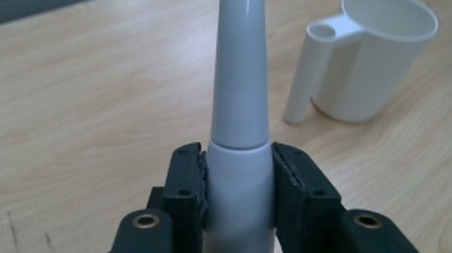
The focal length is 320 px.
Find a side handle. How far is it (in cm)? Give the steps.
Pixel: (308, 71)
Opposite edges: (289, 96), (344, 17)
Span in pixels = √((344 − 289)² + (96 − 17)²) = 96 px
Actual span ≈ 7.5 cm
Distance from the camera = focal length × actual span ÷ span in pixels = 320 × 7.5 ÷ 96 = 25.0 cm
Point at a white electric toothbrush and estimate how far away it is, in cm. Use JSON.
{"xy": [240, 123], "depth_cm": 8.6}
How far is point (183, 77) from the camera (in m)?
0.34
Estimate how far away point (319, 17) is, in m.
0.42
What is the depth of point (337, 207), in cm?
7.4
